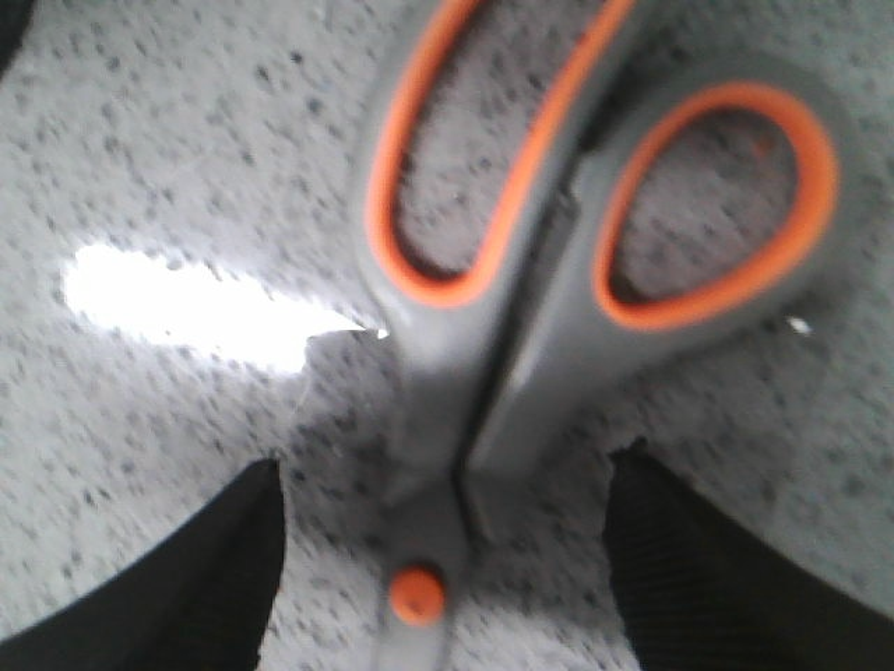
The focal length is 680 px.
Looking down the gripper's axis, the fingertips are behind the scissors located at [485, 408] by 1.3 cm.
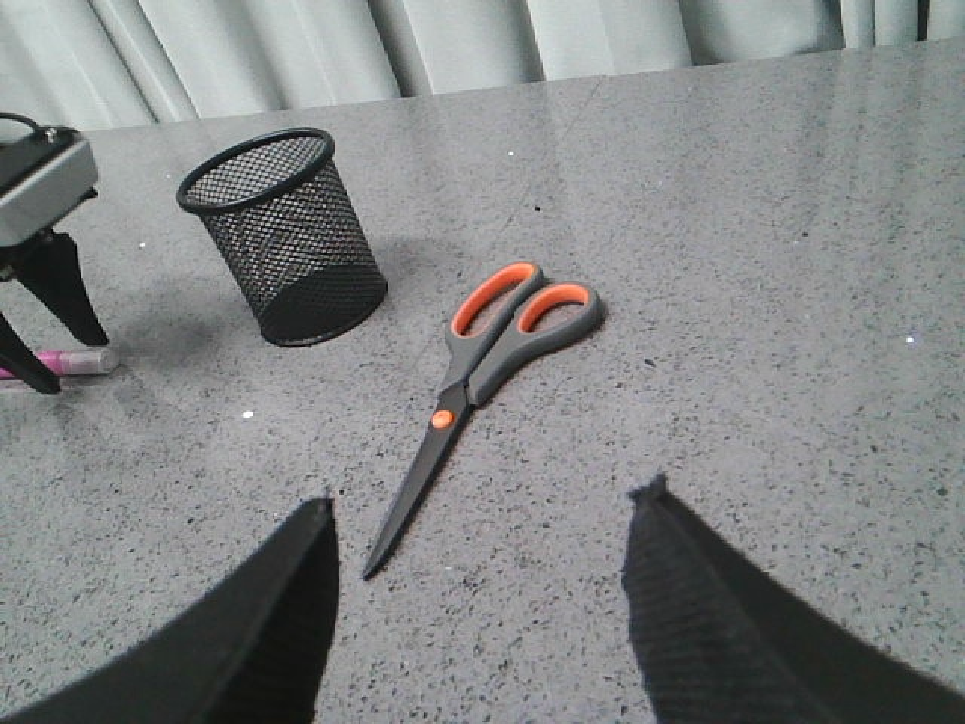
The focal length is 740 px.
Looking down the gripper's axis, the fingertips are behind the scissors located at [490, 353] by 24.7 cm.
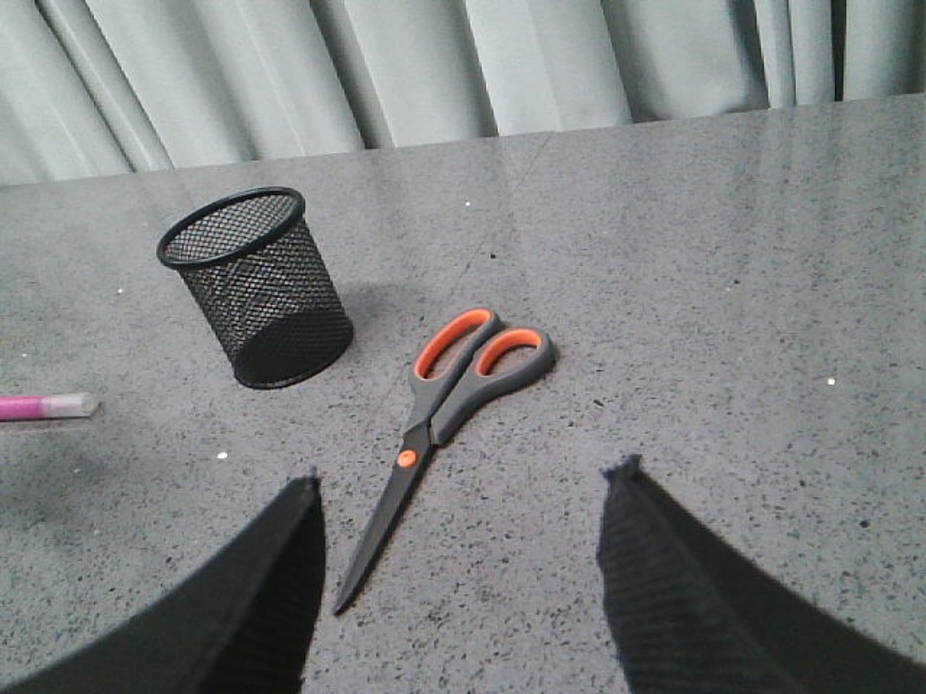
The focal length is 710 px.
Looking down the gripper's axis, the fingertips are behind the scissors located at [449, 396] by 24.8 cm.
